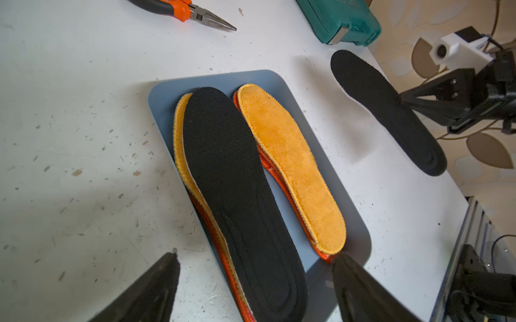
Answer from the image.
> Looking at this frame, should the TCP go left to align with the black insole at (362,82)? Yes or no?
No
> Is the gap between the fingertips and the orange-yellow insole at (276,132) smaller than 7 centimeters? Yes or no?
No
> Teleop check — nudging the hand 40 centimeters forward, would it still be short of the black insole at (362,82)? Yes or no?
No
